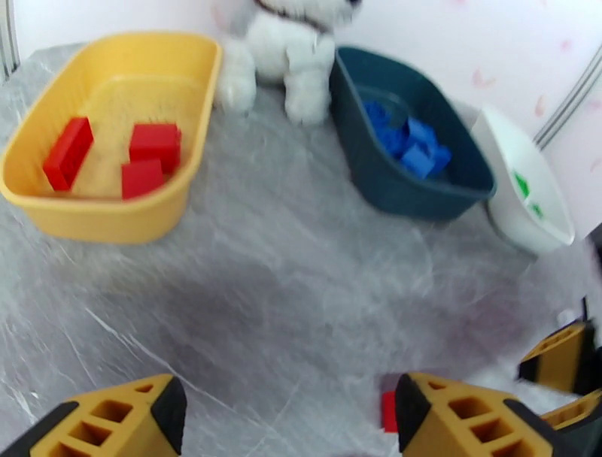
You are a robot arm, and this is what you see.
On the wrist camera, does the arm need to shift up or down to be pointed dead at the plush dog?
Answer:
Up in the wrist-cam view.
How far is it, along the gripper's heading, from the fingertips to the plush dog?
Answer:
Close to 9.8 in.
In the camera on the hand, the yellow container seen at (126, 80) is how much up or down from the gripper center line?
Answer:
The yellow container is 4.3 in up.
do i go right to grab the plush dog? Reply YES or NO.
Answer:
NO.
What's the lateral misalignment of the yellow container relative to the jaws?
Answer:
For the yellow container: 7.7 in left.
What's the approach distance from the fingertips to the yellow container?
Answer:
About 11.5 in along the axis.
